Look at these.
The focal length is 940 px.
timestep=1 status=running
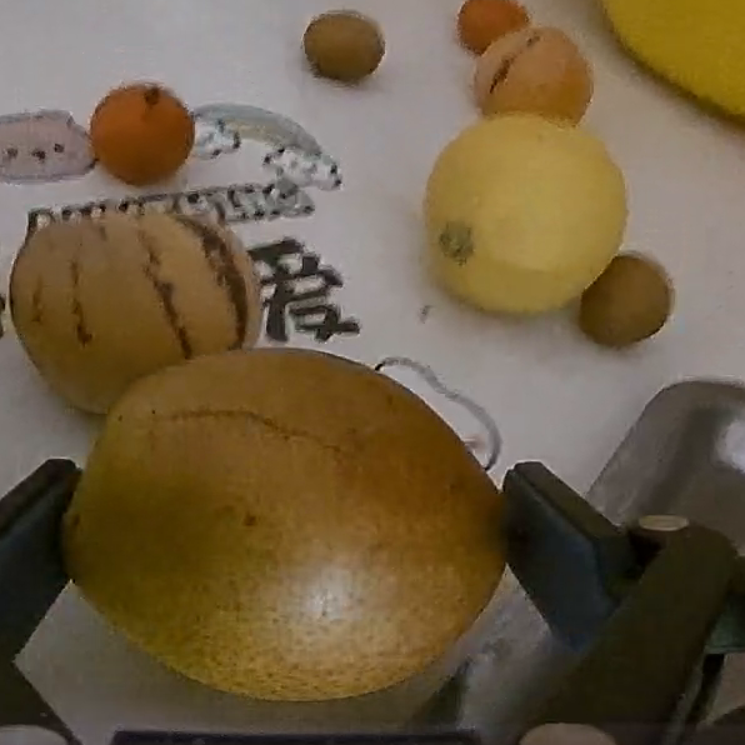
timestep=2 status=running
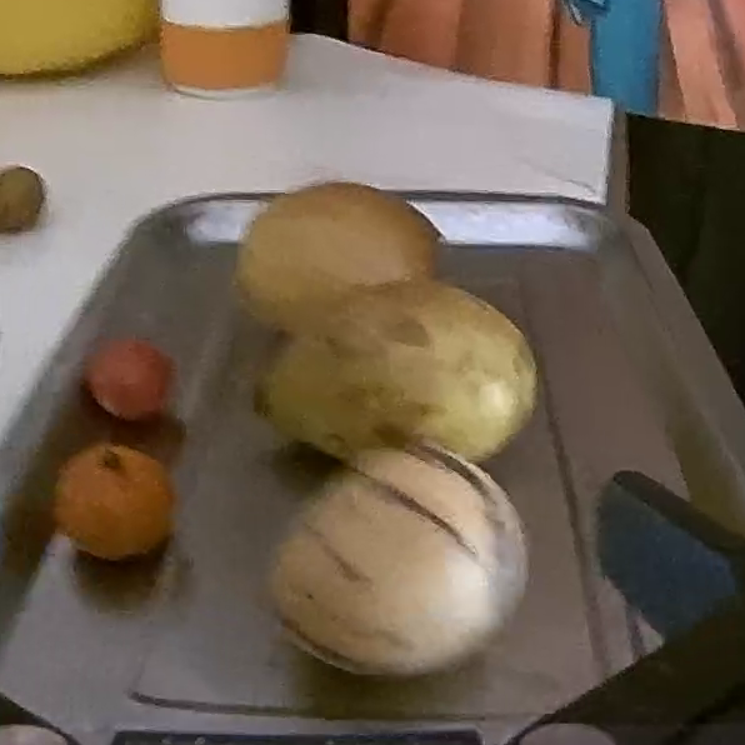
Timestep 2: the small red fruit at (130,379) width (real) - 2.6 cm.
